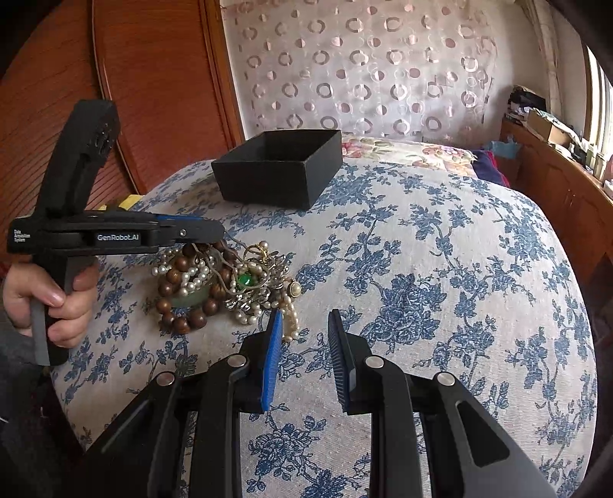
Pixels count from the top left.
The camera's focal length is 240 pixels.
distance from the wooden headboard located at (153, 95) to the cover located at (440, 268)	1204 mm
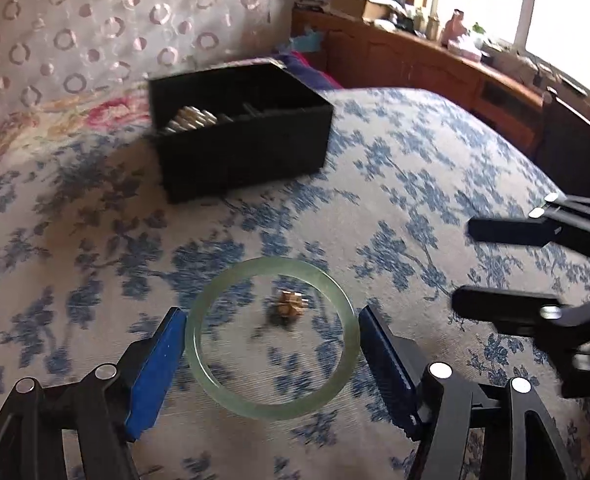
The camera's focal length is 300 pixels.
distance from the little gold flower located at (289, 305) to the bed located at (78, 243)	149 mm
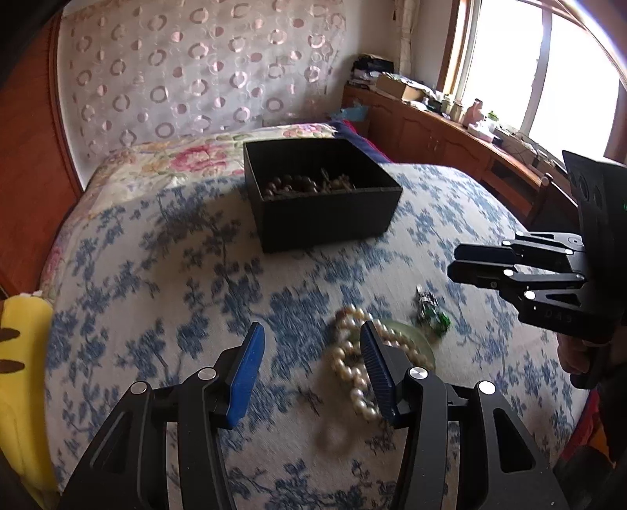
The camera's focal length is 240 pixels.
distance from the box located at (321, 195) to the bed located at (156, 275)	154 mm
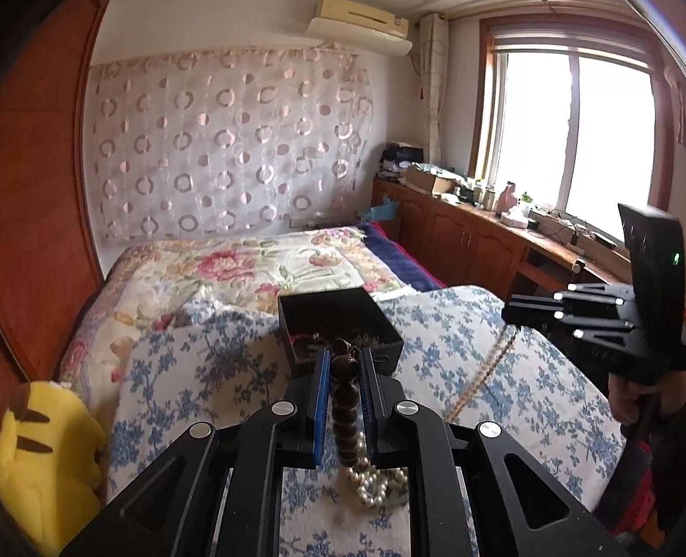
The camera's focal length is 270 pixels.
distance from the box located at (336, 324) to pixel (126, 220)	2093 mm
